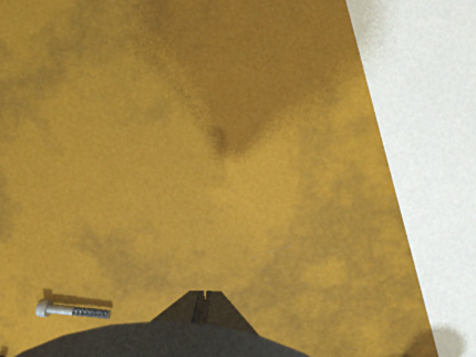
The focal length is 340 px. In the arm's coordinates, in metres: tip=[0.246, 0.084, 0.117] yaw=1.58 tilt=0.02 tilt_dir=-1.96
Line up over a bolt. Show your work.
Bolt: at (52, 307)
Spot straight below the gripper: (216, 235)
Error right in the image ≈ -0.088 m
Error up in the image ≈ -0.041 m
Image right, in the arm's axes = (cos(yaw), sin(yaw)) = (cos(1.58), sin(1.58)) = (-0.009, 1.000)
Image up, in the arm's axes = (-sin(yaw), cos(yaw)) = (-1.000, -0.009)
Move = error right × image right + error up × image up = -0.088 × (-0.009, 1.000) + (-0.041) × (-1.000, -0.009) = (0.042, -0.088) m
Target = tip + move = (0.246, 0.084) + (0.042, -0.088) = (0.288, -0.004) m
Distance to move = √(0.042² + (-0.088)²) = 0.098 m
Lined up already (within 0.02 m)? 0.098 ≥ 0.02, so no
